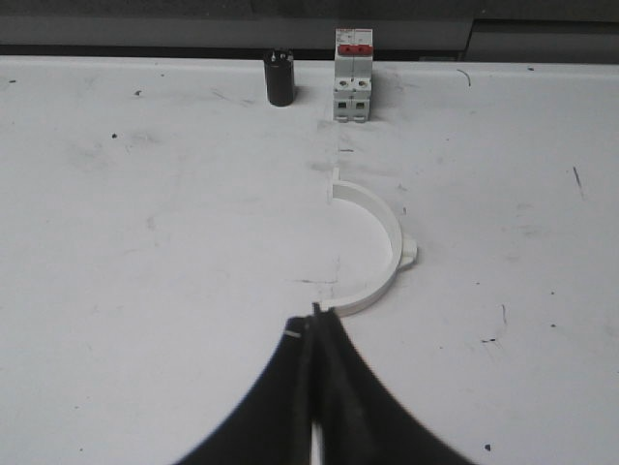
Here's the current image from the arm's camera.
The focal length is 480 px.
Counting only the direction the gripper points, the dark cylinder at [278, 60] is ahead of the jaw tips by 15.2 inches.
Lining up the fingers on the dark cylinder at [278, 60] means moving them 1.3 inches to the left and 2.1 inches up.
